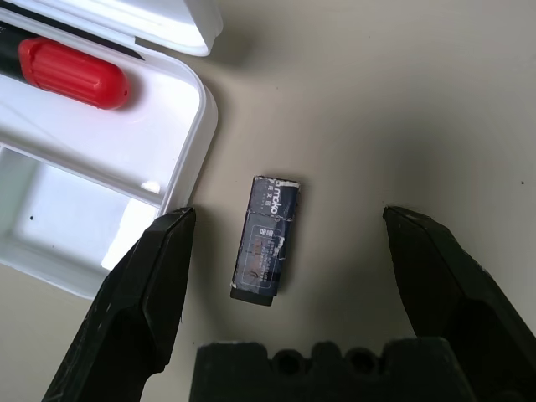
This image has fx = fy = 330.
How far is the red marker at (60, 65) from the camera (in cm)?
11.2
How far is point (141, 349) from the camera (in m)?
0.084
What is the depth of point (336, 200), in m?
0.123
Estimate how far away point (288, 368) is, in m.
0.062
